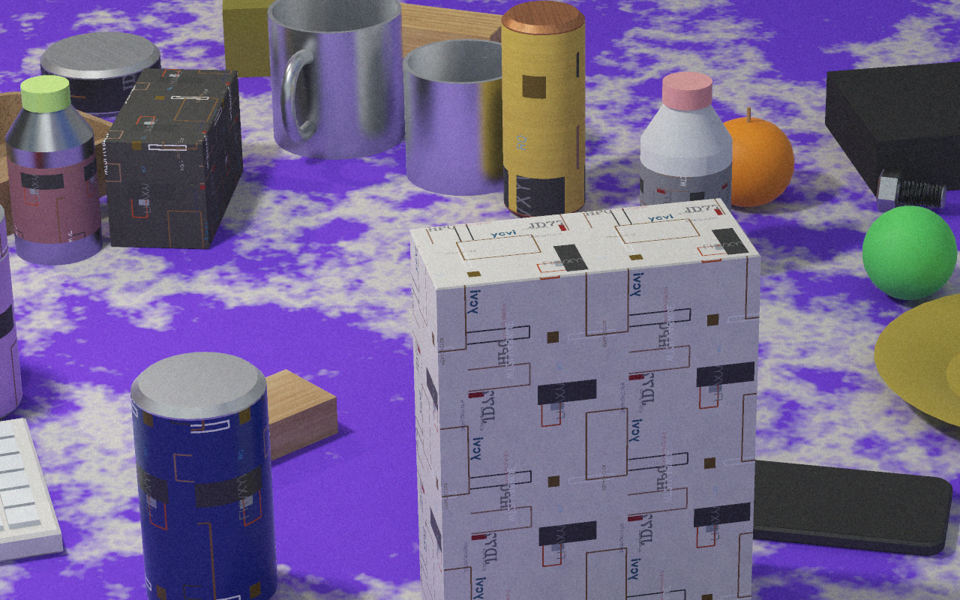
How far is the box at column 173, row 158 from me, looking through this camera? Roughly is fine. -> Its depth is about 1.8 meters.
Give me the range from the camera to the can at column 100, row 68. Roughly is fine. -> 2.0 meters from the camera.
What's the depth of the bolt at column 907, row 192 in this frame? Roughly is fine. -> It's about 1.8 meters away.
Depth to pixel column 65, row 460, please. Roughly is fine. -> I'd say 1.6 meters.
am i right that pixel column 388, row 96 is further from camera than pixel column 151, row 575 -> Yep
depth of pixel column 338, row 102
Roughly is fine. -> Somewhere near 1.9 meters.
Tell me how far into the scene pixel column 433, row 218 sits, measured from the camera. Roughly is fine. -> Pixel column 433, row 218 sits about 1.8 meters away.
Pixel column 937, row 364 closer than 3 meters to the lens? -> Yep
